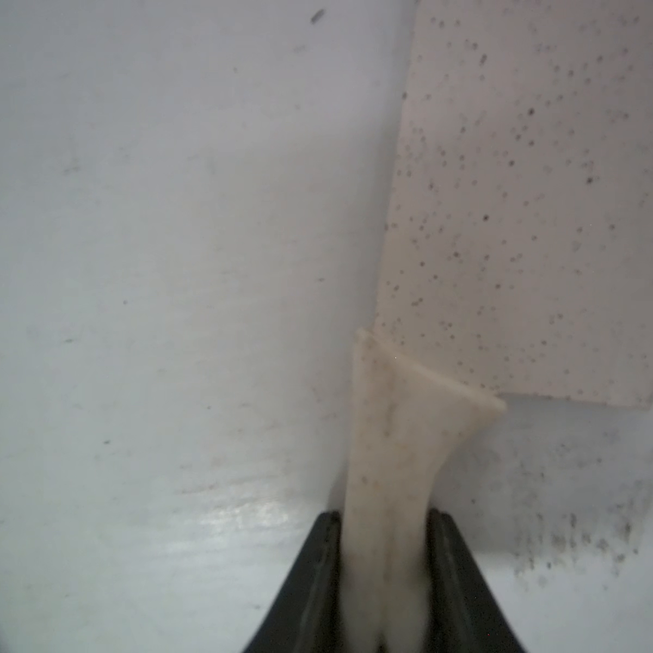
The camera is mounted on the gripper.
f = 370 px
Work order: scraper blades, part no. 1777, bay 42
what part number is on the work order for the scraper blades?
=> 1777
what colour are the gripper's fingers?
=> dark grey or black
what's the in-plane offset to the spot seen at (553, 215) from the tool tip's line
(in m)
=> Right by 0.038 metres and up by 0.073 metres.
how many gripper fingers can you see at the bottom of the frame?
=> There are two gripper fingers.
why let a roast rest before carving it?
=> Resting lets the juices settle so less runs out when it's cut.
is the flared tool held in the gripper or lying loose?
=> held in the gripper
